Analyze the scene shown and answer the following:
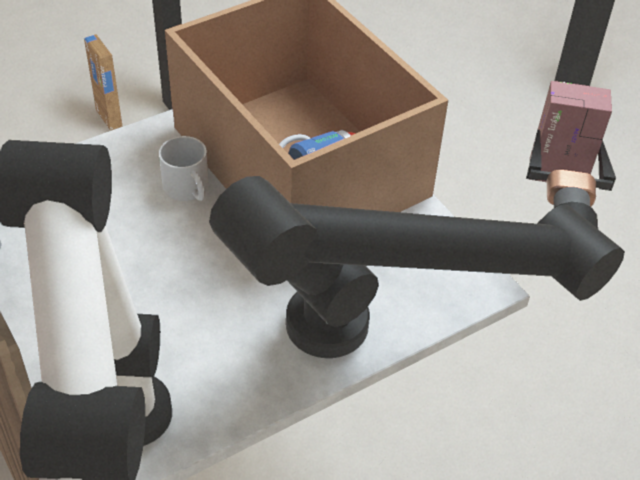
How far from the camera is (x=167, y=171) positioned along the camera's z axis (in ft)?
5.62

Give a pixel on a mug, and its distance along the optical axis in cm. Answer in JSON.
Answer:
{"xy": [188, 177], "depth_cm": 171.4}

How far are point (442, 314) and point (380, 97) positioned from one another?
41.6 cm

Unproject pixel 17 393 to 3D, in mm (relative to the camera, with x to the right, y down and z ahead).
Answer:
(-325, 165, 1083)

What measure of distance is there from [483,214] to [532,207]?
15.0 centimetres

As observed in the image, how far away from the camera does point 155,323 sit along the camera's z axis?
132.1cm

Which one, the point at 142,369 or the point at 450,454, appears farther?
the point at 450,454

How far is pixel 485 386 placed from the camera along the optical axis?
8.202 feet

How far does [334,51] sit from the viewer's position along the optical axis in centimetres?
184.8

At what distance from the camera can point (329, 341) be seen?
4.976ft

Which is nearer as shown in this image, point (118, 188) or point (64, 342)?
point (64, 342)

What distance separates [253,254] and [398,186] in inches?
19.82

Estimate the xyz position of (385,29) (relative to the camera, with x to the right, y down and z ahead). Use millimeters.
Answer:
(227, -728, 3488)

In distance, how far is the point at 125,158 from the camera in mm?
1821

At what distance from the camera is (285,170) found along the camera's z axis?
4.999ft

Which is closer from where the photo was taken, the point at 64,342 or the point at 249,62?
the point at 64,342

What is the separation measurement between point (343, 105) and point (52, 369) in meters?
1.12

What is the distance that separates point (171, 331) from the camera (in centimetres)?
156.3
